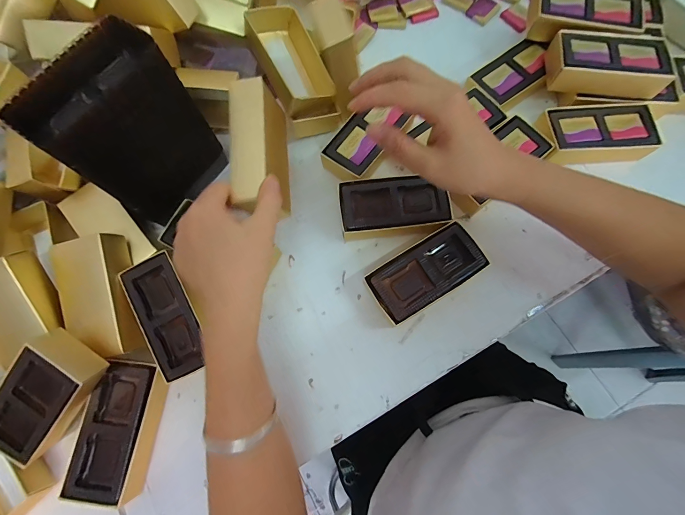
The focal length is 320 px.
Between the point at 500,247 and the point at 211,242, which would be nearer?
the point at 211,242

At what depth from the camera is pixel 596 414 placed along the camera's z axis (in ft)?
3.190

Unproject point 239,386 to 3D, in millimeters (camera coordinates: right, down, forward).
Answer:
(-74, 93, 234)

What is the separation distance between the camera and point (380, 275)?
322 millimetres

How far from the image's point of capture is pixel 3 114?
23.1cm

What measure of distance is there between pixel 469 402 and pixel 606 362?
2.179ft

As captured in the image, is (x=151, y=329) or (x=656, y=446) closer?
(x=656, y=446)

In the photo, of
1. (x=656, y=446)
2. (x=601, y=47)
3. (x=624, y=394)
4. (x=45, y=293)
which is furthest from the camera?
(x=624, y=394)

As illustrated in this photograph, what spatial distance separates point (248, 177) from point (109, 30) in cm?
16.1

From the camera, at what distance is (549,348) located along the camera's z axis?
3.307ft

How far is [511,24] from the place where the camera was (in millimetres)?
439

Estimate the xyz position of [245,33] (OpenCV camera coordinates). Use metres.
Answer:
(-0.112, -0.258, 0.373)

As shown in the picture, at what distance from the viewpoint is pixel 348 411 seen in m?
0.316

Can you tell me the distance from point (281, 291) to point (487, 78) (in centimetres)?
34.7

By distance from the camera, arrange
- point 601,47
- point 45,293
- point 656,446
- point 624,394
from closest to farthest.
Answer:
point 656,446 → point 45,293 → point 601,47 → point 624,394

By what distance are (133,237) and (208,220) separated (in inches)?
6.58

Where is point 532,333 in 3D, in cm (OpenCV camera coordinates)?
(59.8, 23.8, 101.7)

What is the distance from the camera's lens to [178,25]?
33.7 cm

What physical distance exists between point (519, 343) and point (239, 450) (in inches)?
39.33

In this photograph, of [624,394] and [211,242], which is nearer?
[211,242]

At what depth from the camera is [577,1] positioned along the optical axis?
14.58 inches

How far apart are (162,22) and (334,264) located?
1.006 feet

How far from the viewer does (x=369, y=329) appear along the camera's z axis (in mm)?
336
